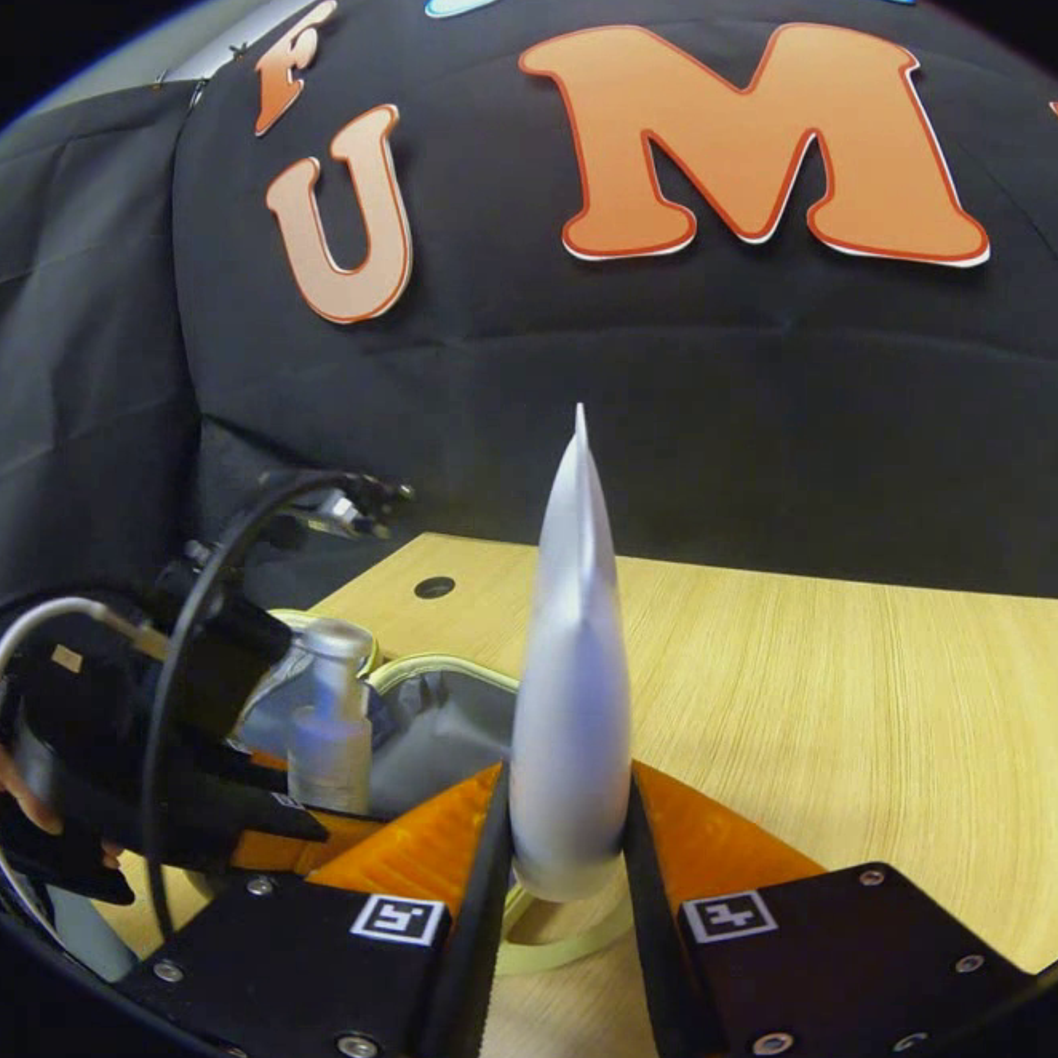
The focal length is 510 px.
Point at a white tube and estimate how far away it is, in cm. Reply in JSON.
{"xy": [569, 747], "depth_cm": 10.2}
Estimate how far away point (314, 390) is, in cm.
66.0
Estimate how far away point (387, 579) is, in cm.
67.7
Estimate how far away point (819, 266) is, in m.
0.328
